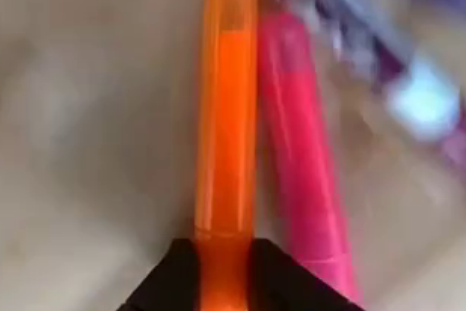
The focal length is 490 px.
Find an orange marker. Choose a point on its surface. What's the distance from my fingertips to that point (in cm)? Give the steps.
Where the fingertips would meet: pixel (225, 259), depth: about 10.9 cm
Orange marker: pixel (225, 154), depth: about 9.4 cm
Forward = object depth - fingertip depth = 9.4 - 10.9 = -1.5 cm
Right of the fingertips: about -0.1 cm
Down from the fingertips: about -2.3 cm
Distance = sqrt(forward^2 + right^2 + down^2) = sqrt((-1.5)^2 + (-0.1)^2 + (-2.3)^2) = 2.7 cm
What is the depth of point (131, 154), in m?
0.102
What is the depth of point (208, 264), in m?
0.097
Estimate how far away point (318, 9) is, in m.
0.095
